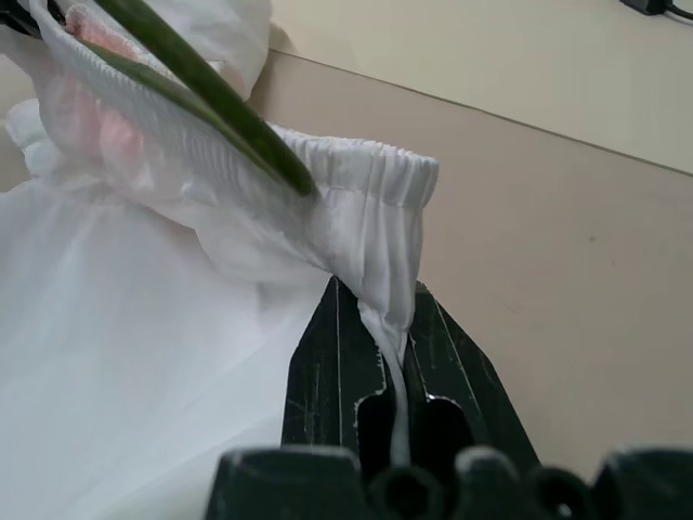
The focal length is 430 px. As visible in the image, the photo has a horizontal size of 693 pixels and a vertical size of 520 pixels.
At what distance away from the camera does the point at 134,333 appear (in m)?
0.193

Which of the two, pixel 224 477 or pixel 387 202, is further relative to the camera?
pixel 387 202

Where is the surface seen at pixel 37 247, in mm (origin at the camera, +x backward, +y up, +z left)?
(-225, 6, 162)

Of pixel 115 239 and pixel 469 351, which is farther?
pixel 115 239

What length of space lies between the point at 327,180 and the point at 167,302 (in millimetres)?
149

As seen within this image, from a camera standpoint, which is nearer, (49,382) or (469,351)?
(469,351)

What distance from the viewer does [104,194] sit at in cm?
22.6

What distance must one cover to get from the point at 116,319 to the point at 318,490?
0.181m

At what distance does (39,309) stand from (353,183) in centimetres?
20.6

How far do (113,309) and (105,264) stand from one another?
26 millimetres

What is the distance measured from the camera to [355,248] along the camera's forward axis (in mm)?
71

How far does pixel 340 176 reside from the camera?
7.2cm

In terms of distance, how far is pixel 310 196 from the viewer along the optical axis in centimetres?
7.6

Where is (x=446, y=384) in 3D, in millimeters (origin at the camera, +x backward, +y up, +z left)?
(-60, -18, -15)

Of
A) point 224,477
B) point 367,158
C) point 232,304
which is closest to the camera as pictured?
point 224,477

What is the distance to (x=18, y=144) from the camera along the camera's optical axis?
279 millimetres

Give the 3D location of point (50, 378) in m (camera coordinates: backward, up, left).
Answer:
(-0.189, -0.053, 0.131)

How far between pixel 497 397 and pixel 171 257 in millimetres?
179

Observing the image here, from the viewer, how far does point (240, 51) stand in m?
0.261

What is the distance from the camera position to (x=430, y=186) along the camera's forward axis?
7.2 cm

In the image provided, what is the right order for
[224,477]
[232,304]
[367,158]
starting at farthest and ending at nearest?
[232,304], [367,158], [224,477]

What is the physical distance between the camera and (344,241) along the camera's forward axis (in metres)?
0.072

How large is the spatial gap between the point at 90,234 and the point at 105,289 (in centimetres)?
3.6
